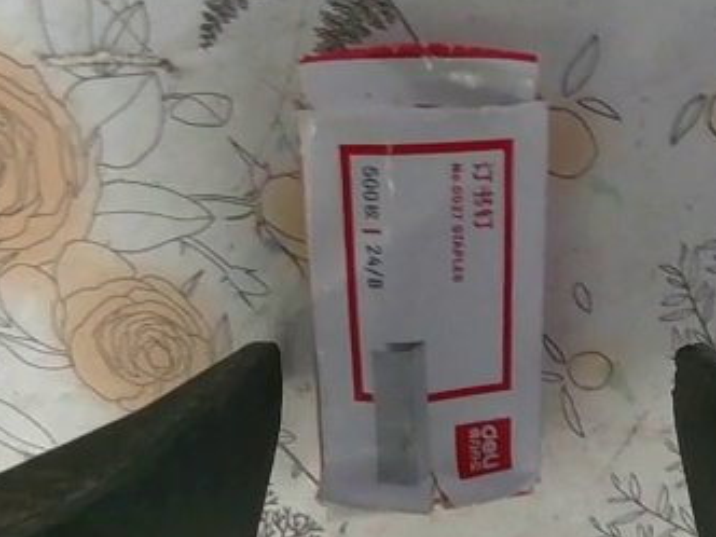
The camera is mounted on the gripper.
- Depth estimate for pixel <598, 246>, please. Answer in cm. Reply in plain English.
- The distance from the camera to pixel <598, 246> is 14.5 centimetres.
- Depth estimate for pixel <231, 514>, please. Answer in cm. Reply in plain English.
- The distance from the camera to pixel <231, 514> is 12.3 centimetres.
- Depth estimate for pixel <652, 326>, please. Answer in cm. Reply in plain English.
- The distance from the camera to pixel <652, 326> is 14.9 centimetres.
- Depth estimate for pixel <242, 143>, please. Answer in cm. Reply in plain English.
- The distance from the camera to pixel <242, 143> is 14.4 centimetres.
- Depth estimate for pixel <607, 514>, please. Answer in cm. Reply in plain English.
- The distance from the camera to pixel <607, 514> is 16.2 centimetres.
